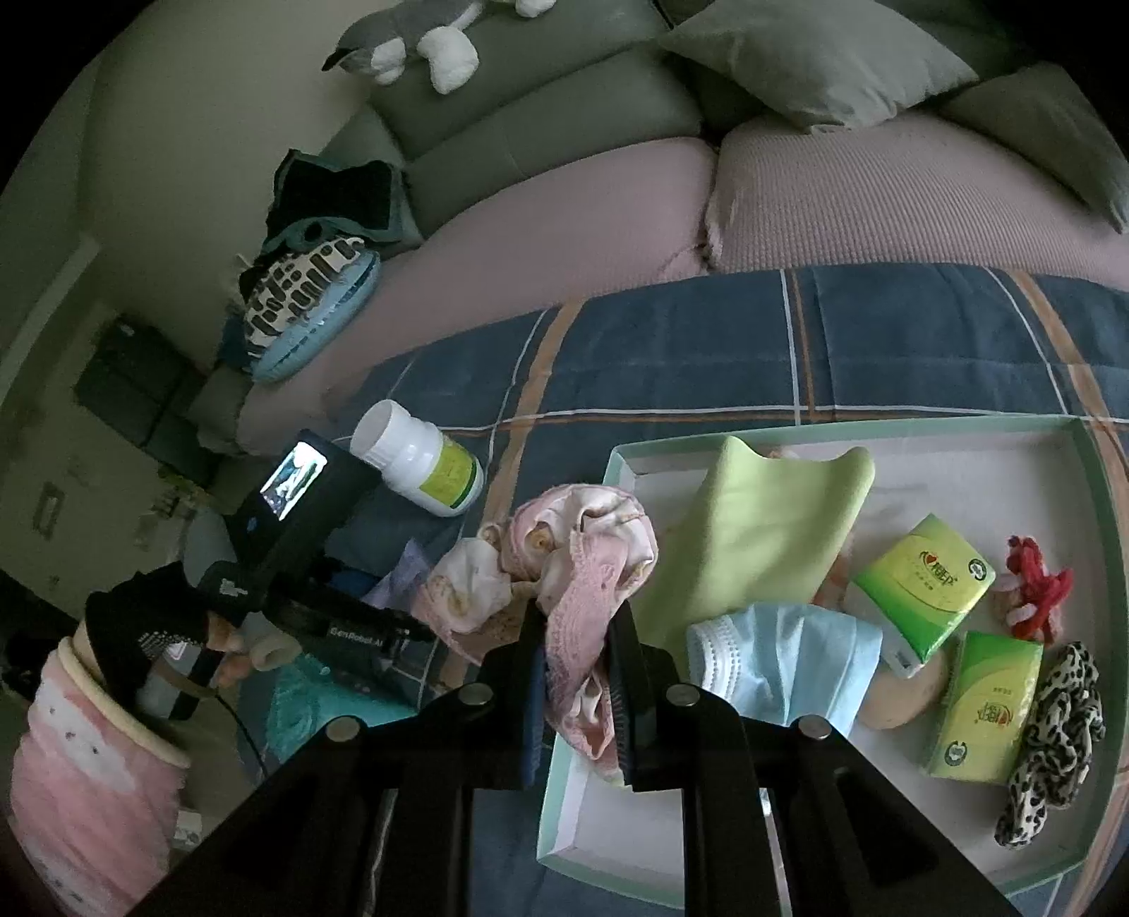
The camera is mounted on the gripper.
The real-world width of the white bottle is close to 2.2 inches.
Comparing how far the tray and the striped cloth at (538,393) are from the camera, the farther is the striped cloth.
